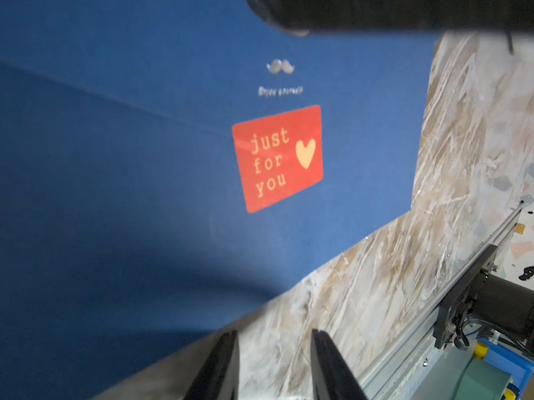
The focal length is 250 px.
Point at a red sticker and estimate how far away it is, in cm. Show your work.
Location: (276, 158)
Opposite edges: (273, 115), (291, 195)
Apparent span = sqrt((291 - 273)^2 + (195 - 115)^2) = 82 px
True span ≈ 2.8 cm
Distance from the camera = focal length * true span / apparent span = 250 * 2.8 / 82 = 8.5 cm
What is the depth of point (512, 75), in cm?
23.9
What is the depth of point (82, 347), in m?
0.063
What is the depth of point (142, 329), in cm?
7.2
